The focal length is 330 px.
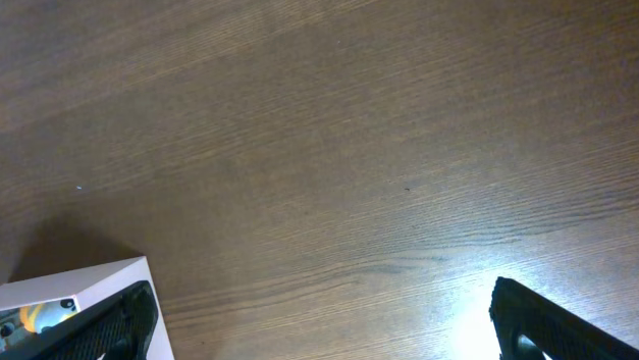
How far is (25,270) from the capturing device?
15.06 inches

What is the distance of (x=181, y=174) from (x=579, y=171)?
0.411 meters

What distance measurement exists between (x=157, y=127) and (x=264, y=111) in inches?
4.76

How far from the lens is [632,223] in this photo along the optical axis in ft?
1.085

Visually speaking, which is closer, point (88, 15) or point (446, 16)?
point (446, 16)

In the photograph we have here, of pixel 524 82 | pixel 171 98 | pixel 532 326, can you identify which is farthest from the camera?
pixel 171 98

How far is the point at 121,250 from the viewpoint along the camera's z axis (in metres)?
0.371

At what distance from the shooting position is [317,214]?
0.352 meters

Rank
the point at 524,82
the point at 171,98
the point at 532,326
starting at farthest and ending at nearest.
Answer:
1. the point at 171,98
2. the point at 524,82
3. the point at 532,326

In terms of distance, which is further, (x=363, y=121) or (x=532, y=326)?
(x=363, y=121)

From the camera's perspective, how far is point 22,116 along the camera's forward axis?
36.9 cm

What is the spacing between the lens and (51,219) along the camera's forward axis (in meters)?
0.375

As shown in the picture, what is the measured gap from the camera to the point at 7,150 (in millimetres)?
374

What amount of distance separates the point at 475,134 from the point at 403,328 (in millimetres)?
219

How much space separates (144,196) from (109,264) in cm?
8.6

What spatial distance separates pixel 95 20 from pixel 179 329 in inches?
14.08

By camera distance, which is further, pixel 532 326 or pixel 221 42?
pixel 221 42

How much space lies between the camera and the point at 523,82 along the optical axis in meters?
0.327

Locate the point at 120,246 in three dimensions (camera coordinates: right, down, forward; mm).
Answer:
(-226, 75, 371)

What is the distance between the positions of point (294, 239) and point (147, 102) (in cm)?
21.9

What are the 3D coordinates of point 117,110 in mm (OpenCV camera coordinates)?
(-224, -77, 361)

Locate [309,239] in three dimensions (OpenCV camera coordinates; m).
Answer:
(-0.011, 0.063, 0.355)

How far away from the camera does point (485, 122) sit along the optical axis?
0.332 meters
